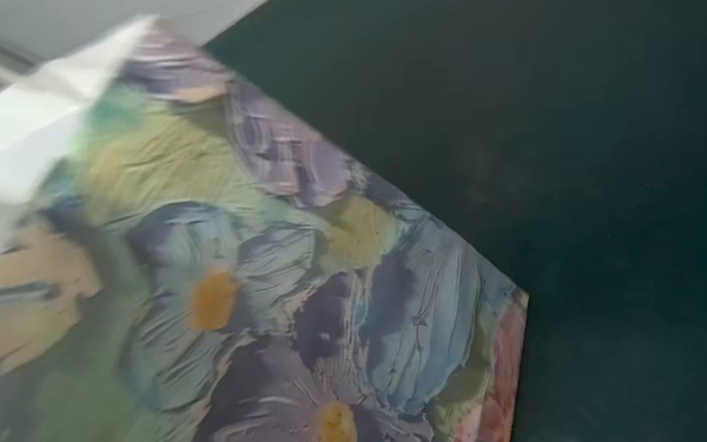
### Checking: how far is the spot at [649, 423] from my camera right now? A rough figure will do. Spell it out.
twenty-four centimetres

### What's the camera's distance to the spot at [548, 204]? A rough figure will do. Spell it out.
thirty-one centimetres

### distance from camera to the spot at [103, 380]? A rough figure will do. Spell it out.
thirteen centimetres

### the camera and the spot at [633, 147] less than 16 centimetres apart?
nope

